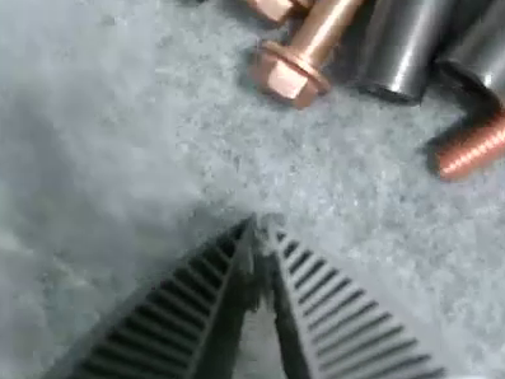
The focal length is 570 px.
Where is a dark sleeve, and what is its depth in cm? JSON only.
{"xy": [415, 15], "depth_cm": 12.1}
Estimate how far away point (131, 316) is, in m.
0.098
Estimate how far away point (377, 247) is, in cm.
13.2
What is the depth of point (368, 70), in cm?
12.4
